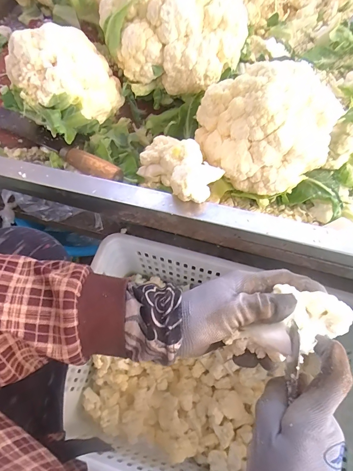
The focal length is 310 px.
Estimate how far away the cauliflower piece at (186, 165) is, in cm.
41.4
